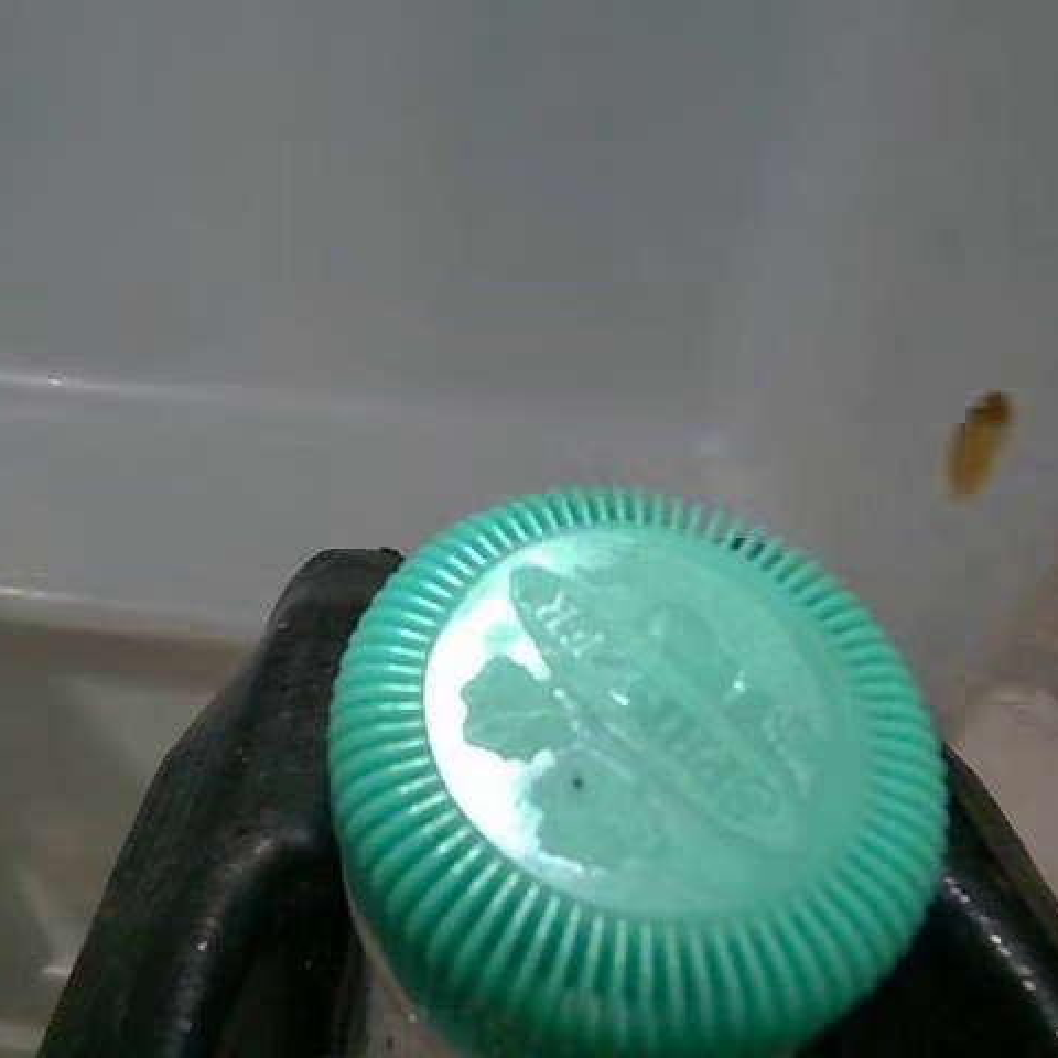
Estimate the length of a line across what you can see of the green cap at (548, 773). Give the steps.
Actual span: about 4.1 cm
Endpoints: (333, 773), (942, 773)
Span in the image = 942 - 333 = 609 px
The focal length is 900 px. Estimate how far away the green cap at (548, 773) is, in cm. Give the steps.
Distance = focal length * actual span / span in the image = 900 * 4.1 / 609 = 6.1 cm
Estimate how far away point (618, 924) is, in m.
0.054
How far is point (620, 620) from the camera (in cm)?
6.3
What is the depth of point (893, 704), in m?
0.062
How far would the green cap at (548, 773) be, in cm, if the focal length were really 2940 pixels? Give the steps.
Distance = focal length * actual span / span in the image = 2940 * 4.1 / 609 = 19.8 cm
